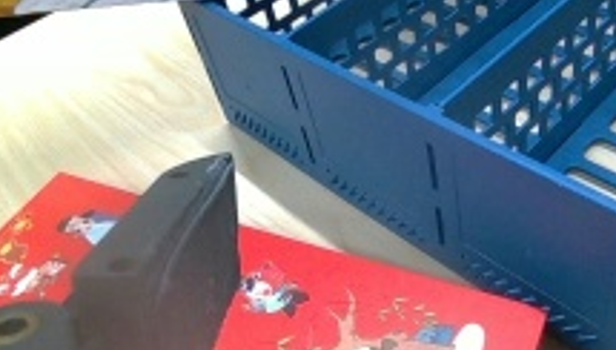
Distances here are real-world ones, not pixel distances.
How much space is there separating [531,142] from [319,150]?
0.099 meters

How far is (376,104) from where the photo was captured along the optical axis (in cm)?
22.8

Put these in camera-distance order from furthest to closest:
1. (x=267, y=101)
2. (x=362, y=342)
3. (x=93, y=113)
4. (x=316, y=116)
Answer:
1. (x=93, y=113)
2. (x=267, y=101)
3. (x=316, y=116)
4. (x=362, y=342)

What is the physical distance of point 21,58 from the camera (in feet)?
1.602

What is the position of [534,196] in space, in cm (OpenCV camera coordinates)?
(7.1, 0.7, 18.9)

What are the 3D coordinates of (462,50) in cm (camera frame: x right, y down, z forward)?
(9.0, -7.2, 35.2)

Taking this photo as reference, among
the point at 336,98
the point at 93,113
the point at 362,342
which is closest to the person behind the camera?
the point at 362,342

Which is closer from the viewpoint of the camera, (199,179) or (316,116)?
(199,179)

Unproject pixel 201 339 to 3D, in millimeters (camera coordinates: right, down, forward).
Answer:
(-14, 23, 89)

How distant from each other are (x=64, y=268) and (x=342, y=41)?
158 mm

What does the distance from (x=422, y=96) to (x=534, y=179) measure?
16.9cm

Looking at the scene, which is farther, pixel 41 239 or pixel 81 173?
pixel 81 173

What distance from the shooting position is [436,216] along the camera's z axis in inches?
9.71

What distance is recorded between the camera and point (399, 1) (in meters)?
0.306

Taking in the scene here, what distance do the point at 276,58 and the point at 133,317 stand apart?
209mm

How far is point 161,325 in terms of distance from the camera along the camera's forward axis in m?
0.074

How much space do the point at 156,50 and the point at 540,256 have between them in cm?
32.9

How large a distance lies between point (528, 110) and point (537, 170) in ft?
0.306

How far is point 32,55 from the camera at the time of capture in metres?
0.487

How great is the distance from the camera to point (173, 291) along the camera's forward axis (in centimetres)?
7.7

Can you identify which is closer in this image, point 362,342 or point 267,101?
point 362,342

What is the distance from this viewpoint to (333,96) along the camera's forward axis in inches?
9.80

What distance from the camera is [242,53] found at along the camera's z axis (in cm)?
29.3
